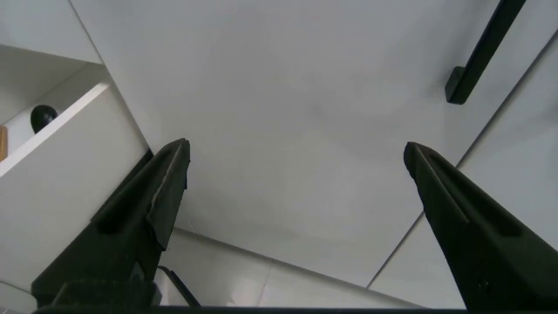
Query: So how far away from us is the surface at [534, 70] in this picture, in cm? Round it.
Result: approx. 18 cm
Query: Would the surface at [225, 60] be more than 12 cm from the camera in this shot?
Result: yes
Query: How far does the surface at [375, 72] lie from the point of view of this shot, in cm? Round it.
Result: approx. 23 cm
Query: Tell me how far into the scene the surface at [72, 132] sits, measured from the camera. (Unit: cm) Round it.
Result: approx. 35 cm
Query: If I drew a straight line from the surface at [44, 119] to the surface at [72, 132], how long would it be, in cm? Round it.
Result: approx. 22 cm
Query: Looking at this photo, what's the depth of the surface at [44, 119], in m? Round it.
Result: approx. 0.50 m
